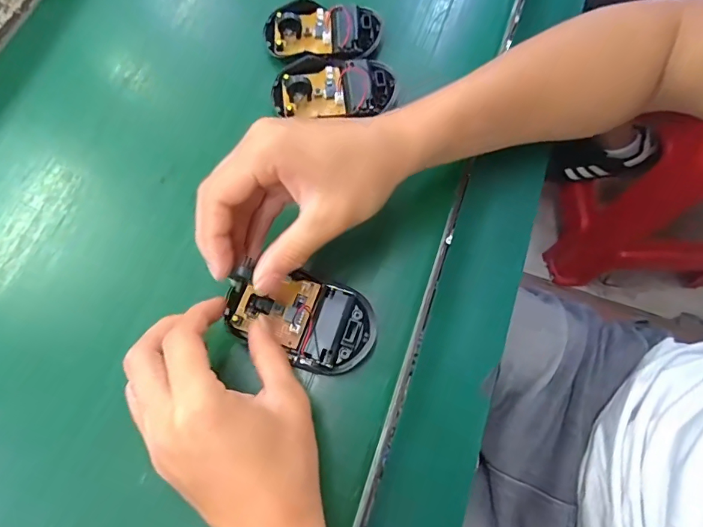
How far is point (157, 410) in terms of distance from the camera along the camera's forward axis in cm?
20.8

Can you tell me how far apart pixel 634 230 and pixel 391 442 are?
94.8 cm

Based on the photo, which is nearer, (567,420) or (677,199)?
(567,420)

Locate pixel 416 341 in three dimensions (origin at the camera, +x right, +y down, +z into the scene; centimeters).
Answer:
(4.3, 5.2, 29.6)

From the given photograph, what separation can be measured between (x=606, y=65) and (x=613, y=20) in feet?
0.092

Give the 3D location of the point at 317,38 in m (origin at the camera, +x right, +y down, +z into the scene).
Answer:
(-0.028, -0.186, 0.365)

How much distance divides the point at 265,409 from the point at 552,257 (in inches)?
40.74

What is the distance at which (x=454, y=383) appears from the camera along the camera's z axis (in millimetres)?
282

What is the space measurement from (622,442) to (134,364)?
1.251 ft

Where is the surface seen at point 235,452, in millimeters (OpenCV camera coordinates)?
(-51, 83, 193)

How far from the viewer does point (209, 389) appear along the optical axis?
202 mm

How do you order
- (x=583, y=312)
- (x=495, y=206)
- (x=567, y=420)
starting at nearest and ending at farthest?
(x=495, y=206) → (x=567, y=420) → (x=583, y=312)

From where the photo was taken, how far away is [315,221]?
0.792ft

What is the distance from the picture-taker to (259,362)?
24.0 centimetres

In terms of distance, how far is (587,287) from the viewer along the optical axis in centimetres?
113.2

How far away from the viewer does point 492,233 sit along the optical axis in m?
0.321

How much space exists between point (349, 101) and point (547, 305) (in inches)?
11.75

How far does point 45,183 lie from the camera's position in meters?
0.325

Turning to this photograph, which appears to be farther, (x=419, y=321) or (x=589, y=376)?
(x=589, y=376)

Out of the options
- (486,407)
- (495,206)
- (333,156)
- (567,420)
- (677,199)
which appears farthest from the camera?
(677,199)

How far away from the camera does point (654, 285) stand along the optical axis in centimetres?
112.5

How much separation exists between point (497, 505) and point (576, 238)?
82.4cm

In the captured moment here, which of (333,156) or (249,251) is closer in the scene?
(333,156)
